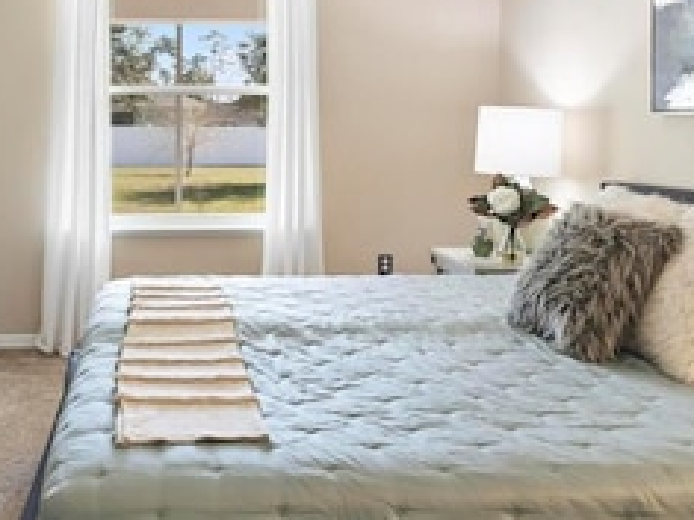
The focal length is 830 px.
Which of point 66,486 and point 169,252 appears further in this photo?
point 169,252

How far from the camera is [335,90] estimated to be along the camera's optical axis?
477cm

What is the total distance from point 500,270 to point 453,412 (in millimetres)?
2075

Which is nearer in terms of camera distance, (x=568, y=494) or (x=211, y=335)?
(x=568, y=494)

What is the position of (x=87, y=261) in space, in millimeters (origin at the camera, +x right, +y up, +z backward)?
(-1446, -2, -4477)

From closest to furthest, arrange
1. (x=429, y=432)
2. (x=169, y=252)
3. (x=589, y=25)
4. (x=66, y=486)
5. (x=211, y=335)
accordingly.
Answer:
(x=66, y=486) → (x=429, y=432) → (x=211, y=335) → (x=589, y=25) → (x=169, y=252)

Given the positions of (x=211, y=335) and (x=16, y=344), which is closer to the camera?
(x=211, y=335)

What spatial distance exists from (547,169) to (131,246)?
2313 mm

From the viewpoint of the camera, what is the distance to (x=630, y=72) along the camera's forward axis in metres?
3.60

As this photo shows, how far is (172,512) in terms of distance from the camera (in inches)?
59.1

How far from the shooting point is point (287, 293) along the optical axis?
10.2ft

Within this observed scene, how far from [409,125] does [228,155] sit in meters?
1.07

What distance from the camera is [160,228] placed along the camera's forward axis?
4715 millimetres

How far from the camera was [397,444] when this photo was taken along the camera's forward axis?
5.76 ft

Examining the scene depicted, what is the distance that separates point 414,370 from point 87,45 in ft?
9.76

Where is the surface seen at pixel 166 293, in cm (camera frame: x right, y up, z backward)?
(-66, -12, -297)

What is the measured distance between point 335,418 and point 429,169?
3.22m

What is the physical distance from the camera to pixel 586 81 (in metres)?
3.97

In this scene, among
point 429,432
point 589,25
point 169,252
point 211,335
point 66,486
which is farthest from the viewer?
point 169,252

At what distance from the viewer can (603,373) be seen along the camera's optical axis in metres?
2.32

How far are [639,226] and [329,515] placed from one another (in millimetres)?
1415

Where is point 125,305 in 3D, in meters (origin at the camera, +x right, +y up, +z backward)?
(-0.77, -0.15, -2.83)

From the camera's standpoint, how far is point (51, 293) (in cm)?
444
